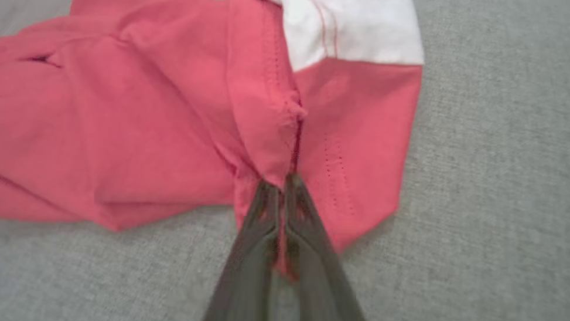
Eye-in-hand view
Q: Depth to the red garment at [140, 111], please. Tell me briefly.
A: Maybe 107 millimeters.
Q: depth of the grey cushion at [521, 199]
Answer in a sentence.
A: The camera is 98 millimeters from the grey cushion at [521, 199].
Q: Need depth of pixel [314, 33] from the camera. Answer in a sentence.
A: It's about 90 millimeters away.
Q: what depth is pixel [211, 215] at
Tell me briefly.
A: 106 millimeters, roughly.
